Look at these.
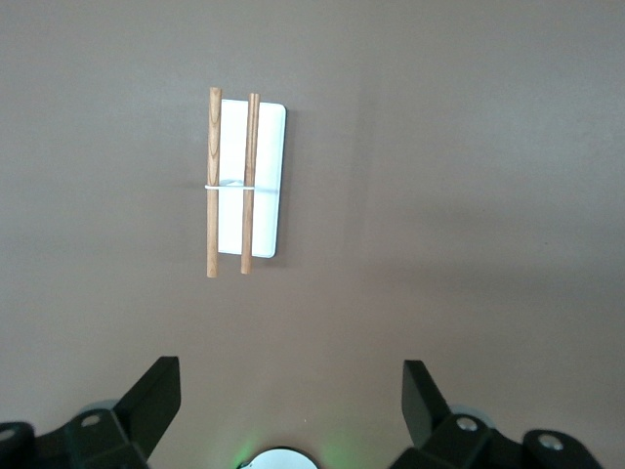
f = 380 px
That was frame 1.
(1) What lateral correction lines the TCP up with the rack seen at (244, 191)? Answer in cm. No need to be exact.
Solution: 8 left
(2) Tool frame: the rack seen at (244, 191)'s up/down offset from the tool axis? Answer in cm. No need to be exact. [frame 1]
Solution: 10 up
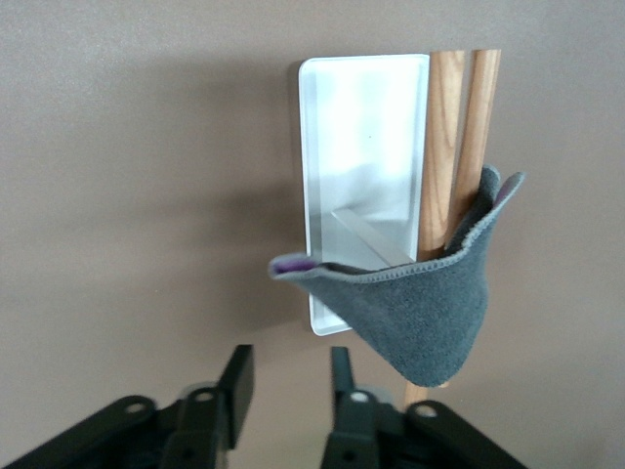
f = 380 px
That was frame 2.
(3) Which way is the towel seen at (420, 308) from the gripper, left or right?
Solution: right
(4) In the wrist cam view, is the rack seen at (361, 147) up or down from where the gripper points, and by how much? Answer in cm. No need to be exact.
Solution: 12 up
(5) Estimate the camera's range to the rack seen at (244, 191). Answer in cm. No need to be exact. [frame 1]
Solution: 50
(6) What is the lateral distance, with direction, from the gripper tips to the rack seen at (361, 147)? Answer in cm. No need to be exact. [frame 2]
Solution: 5 right
